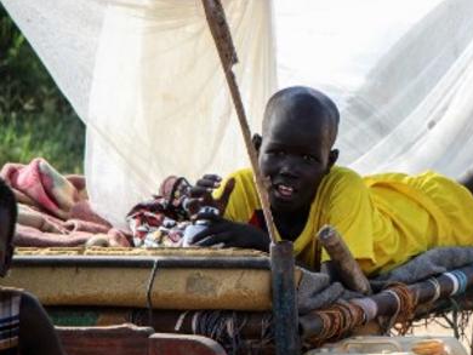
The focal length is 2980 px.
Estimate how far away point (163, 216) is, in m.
8.403
